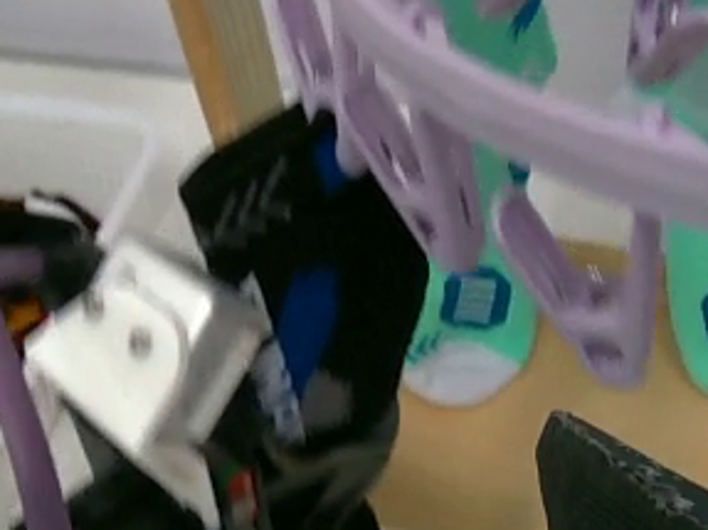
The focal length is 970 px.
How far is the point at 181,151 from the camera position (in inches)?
31.90

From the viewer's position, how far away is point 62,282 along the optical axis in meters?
0.252

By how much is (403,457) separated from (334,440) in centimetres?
26.5

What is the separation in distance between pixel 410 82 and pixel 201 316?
0.245 ft

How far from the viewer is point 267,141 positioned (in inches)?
11.35

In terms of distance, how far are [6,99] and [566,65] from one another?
43.0 centimetres

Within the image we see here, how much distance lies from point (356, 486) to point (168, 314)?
0.159m

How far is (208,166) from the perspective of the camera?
0.925 ft

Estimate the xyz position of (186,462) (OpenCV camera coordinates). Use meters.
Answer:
(-0.045, 0.053, 0.254)

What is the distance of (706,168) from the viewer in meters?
0.173

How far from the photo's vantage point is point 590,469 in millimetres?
132

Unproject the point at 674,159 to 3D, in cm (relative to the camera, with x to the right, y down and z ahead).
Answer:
(5.6, -1.8, 17.5)

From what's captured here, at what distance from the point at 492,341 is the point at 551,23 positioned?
264 mm

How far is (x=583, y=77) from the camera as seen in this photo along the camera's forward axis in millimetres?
770

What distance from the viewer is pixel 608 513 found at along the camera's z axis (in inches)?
4.89

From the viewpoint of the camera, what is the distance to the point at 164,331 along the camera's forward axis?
0.765 feet

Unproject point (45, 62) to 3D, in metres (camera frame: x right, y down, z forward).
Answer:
(-0.304, -0.199, 0.932)
